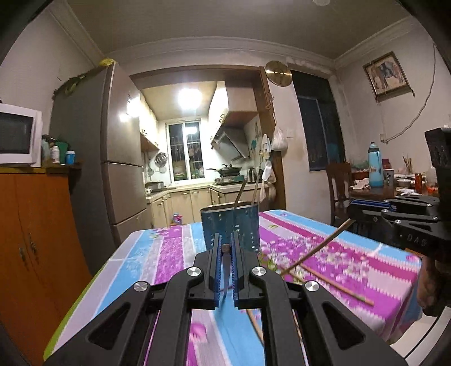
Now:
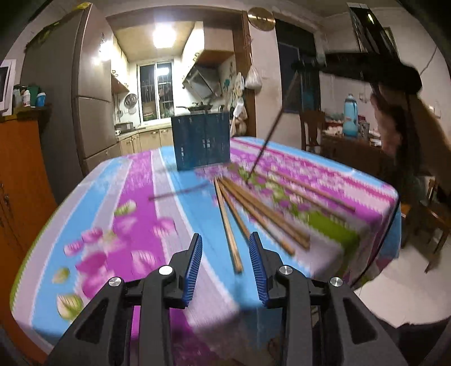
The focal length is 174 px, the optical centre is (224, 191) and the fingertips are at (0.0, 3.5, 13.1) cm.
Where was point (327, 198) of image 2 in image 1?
[350, 295]
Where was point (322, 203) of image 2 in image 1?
[344, 303]
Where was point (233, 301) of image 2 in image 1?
out of view
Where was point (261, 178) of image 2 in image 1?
[288, 274]
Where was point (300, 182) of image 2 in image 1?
[326, 278]
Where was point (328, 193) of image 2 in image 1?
[351, 288]
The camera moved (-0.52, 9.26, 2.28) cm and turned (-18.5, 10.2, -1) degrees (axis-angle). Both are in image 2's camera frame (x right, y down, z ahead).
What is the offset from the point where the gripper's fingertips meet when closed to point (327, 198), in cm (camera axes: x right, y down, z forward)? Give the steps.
In image 1: (350, 295)
Lens distortion: too large to triangulate
Estimated depth ≈ 26.2 cm
Right of the camera ≈ 17.8 cm
Down from the camera ≈ 1.2 cm
From the fingertips = (right, down, depth) - fingertips = (17.8, 1.2, 26.2) - (0.0, 3.5, 13.1) = (17.8, -2.3, 13.1) cm
If I closed now, would that point be between the fingertips? no
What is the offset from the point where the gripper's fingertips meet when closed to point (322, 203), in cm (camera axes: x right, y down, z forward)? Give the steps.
In image 1: (344, 303)
Lens distortion: too large to triangulate
Estimated depth ≈ 24.9 cm
Right of the camera ≈ 15.9 cm
Down from the camera ≈ 1.9 cm
From the fingertips = (right, down, depth) - fingertips = (15.9, 1.9, 24.9) - (0.0, 3.5, 13.1) = (15.9, -1.6, 11.8) cm
If I closed now, would that point be between the fingertips? no
